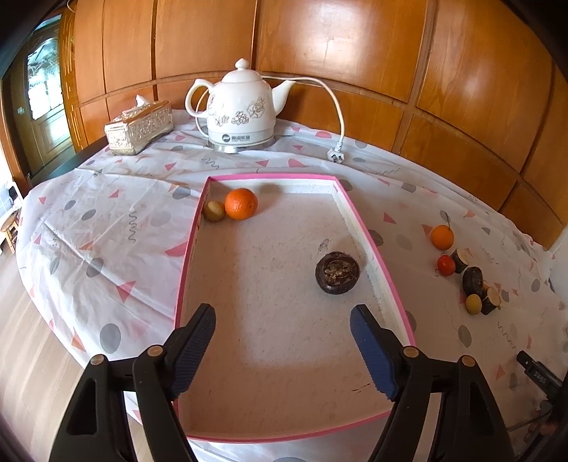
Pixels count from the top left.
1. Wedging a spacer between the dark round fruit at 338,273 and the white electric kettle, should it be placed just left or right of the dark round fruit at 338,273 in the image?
Left
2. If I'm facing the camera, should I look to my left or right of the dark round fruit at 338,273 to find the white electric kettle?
Right
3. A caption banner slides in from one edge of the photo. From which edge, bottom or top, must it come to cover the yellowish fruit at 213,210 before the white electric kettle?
Bottom
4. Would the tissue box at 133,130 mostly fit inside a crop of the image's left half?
Yes
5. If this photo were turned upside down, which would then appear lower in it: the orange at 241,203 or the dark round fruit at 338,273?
The orange
